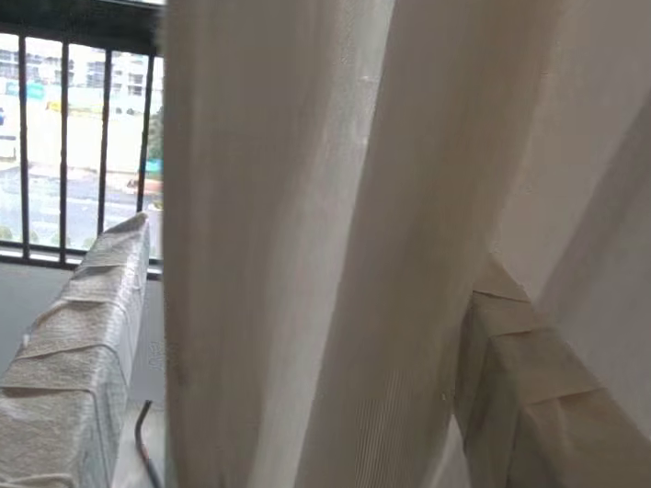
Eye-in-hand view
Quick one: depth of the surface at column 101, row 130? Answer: Approximately 1.717 m.
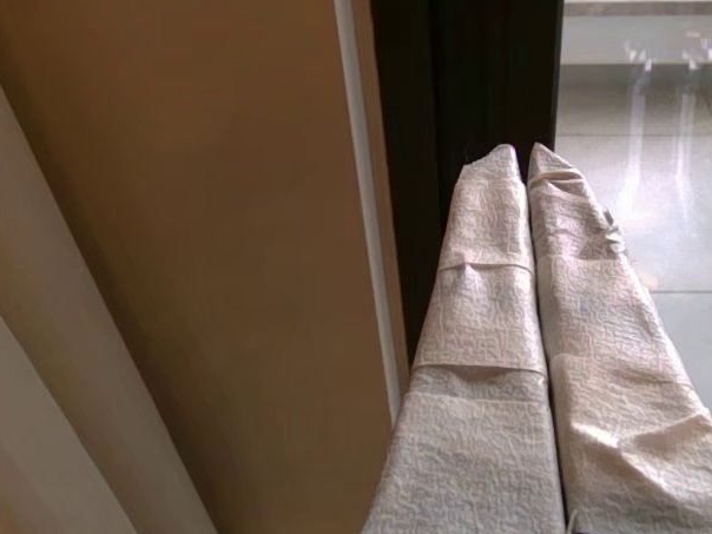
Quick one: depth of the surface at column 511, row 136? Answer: Approximately 0.547 m.
